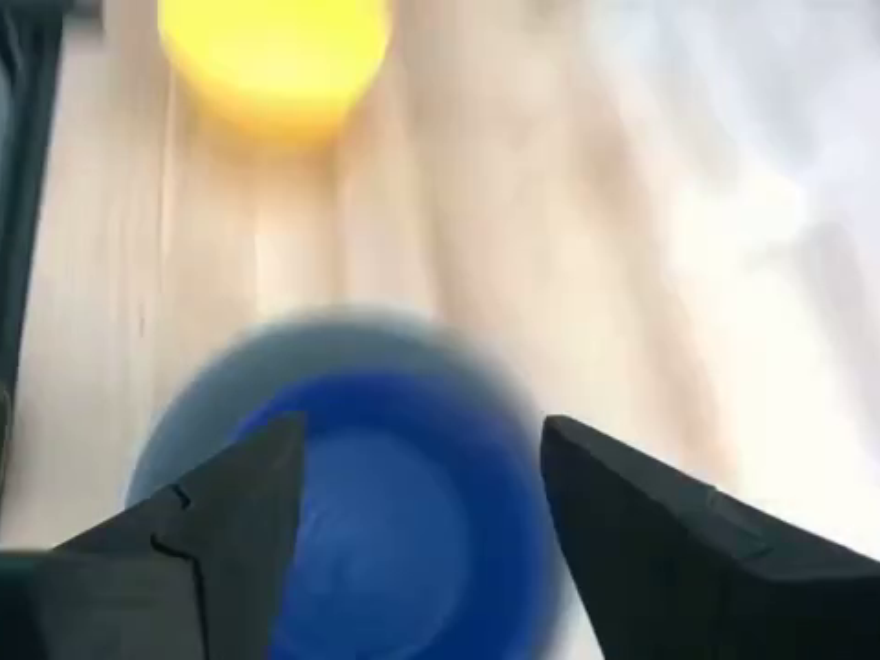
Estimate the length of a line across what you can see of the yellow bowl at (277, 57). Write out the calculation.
Physical span ≈ 10.6 cm
Edges: (176, 71), (376, 71)
Span in the image = 376 − 176 = 200 px
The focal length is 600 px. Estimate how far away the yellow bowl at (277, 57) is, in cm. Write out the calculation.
Depth = focal length × physical span / span in the image = 600 × 10.6 / 200 = 31.8 cm
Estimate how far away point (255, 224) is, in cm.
31.7
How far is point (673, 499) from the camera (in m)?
0.071
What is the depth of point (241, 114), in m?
0.322
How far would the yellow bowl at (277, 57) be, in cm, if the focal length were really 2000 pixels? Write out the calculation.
Depth = focal length × physical span / span in the image = 2000 × 10.6 / 200 = 106.0 cm
